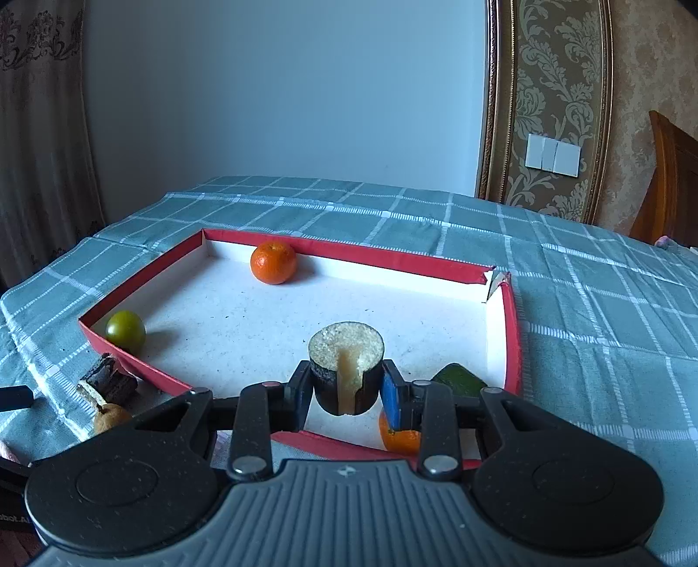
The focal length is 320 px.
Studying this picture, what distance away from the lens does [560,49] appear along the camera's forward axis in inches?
20.46

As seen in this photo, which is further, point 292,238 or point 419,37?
point 419,37

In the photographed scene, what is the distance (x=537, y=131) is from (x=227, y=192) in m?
0.75

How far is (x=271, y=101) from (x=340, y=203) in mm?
480

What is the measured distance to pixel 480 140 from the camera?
0.74 metres

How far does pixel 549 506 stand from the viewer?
0.04 meters

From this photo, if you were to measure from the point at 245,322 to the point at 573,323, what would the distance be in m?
0.30

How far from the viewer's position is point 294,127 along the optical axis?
78.6 cm

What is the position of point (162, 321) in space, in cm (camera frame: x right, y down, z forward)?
(-16.3, 2.7, 25.8)

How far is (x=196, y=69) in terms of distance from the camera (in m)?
0.70

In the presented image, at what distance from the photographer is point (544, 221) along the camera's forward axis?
489 mm

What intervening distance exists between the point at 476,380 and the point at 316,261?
7.76 inches

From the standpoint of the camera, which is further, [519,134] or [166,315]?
[519,134]

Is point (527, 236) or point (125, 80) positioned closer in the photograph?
point (527, 236)

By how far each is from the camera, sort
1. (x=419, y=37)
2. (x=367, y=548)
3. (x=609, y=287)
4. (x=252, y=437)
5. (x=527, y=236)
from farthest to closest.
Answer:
(x=419, y=37)
(x=527, y=236)
(x=609, y=287)
(x=252, y=437)
(x=367, y=548)

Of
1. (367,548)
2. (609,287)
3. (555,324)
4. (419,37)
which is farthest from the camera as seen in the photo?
(419,37)

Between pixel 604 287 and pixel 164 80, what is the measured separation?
113.3 centimetres

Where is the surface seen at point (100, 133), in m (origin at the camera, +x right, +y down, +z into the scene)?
(-0.825, -0.532, 0.771)

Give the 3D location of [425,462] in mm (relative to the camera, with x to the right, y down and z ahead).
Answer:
(16, 34, 57)

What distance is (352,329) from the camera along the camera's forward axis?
138mm

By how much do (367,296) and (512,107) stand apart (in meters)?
0.68

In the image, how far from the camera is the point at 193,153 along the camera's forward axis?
83.4 cm

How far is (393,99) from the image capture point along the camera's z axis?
2.364ft
